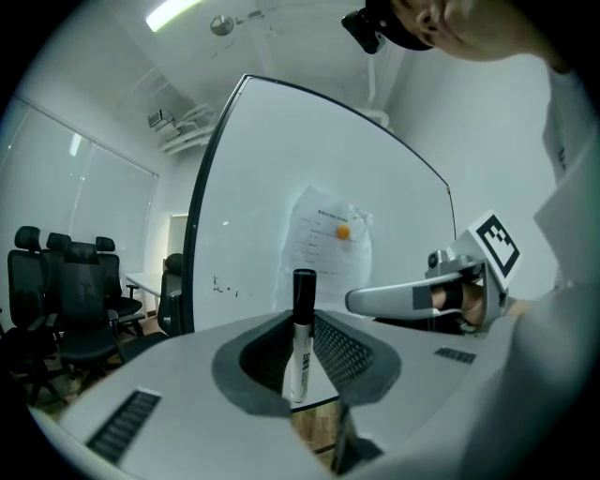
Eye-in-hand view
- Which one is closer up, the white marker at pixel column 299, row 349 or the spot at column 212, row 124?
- The closer one is the white marker at pixel column 299, row 349.
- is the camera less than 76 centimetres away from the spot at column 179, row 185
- no
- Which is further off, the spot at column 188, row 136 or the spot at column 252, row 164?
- The farther one is the spot at column 188, row 136.
